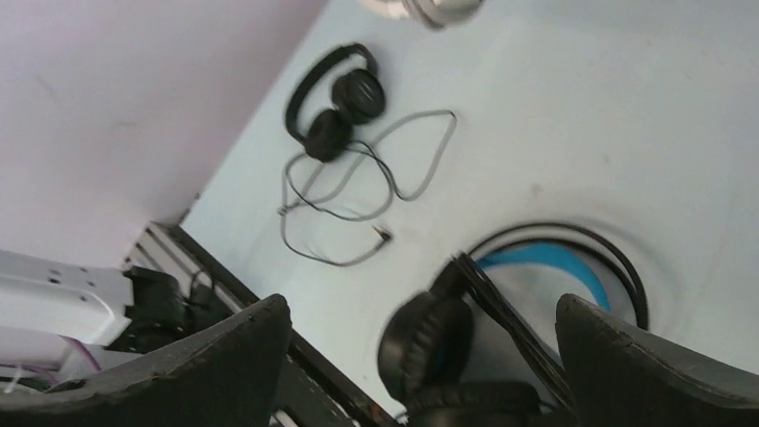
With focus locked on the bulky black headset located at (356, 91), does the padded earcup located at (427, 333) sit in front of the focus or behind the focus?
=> in front of the focus
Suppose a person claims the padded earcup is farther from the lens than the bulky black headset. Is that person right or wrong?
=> wrong
